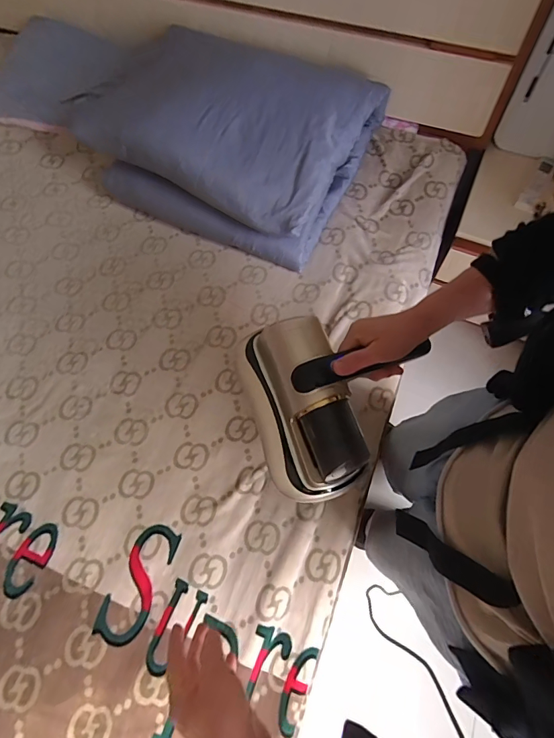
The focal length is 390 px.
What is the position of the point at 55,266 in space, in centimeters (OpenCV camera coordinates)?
(-62.6, -30.3, 113.5)

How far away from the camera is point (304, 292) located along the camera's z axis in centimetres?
101.9

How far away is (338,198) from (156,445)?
0.829m

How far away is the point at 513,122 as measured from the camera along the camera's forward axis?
1.213 m

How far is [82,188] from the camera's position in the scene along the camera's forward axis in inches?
47.92

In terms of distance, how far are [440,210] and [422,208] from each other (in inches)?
2.81

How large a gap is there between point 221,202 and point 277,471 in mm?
702

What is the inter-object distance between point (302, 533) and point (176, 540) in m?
0.265

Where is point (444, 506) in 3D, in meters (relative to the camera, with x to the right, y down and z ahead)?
(0.181, 0.143, 0.424)

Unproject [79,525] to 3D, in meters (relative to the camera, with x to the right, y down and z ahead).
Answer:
(-0.420, 0.326, 0.923)

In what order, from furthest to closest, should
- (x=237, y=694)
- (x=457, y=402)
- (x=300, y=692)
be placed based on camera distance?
(x=300, y=692) → (x=457, y=402) → (x=237, y=694)

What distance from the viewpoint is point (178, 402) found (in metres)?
0.964

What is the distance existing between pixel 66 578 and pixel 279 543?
17.21 inches

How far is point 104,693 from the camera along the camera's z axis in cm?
82.9

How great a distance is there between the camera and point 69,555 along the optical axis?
904 millimetres

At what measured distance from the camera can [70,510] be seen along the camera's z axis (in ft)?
3.063

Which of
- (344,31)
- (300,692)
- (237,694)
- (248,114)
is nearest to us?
(237,694)

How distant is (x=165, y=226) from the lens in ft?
3.693

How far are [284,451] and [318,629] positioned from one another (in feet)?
1.825

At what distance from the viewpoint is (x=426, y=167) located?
115.4 centimetres

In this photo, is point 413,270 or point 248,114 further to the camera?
point 413,270

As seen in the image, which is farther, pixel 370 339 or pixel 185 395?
pixel 185 395

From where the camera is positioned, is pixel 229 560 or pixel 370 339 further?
pixel 229 560
